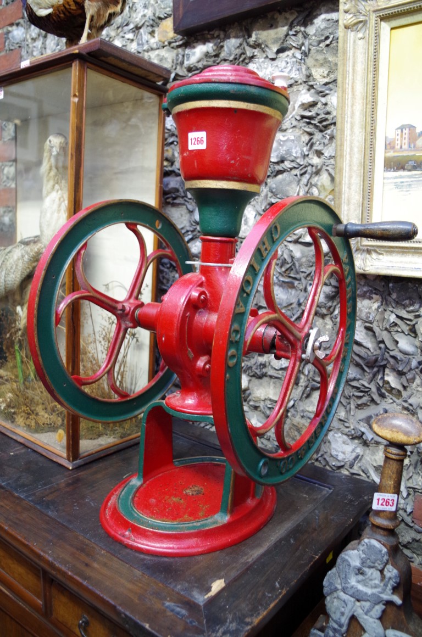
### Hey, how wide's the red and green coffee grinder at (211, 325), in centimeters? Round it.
about 44 centimeters

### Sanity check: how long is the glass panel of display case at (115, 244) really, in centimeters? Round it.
about 63 centimeters

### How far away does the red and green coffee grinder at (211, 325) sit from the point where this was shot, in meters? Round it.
about 1.12 meters

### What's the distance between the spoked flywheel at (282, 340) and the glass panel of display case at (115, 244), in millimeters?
about 490 millimeters

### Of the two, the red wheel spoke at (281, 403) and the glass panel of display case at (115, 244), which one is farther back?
the glass panel of display case

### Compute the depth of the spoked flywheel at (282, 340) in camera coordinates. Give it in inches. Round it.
about 44 inches

